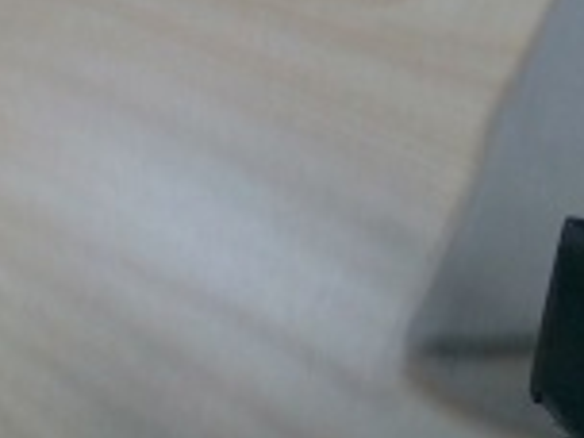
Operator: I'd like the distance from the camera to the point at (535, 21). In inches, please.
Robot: about 8.2 inches
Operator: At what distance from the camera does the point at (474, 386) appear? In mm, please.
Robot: about 161 millimeters
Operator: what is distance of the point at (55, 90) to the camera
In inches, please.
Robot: about 7.9 inches
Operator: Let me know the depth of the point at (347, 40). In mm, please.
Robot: about 207 millimeters
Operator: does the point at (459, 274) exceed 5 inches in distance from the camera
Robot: yes
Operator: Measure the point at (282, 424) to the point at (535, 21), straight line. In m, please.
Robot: about 0.113 meters
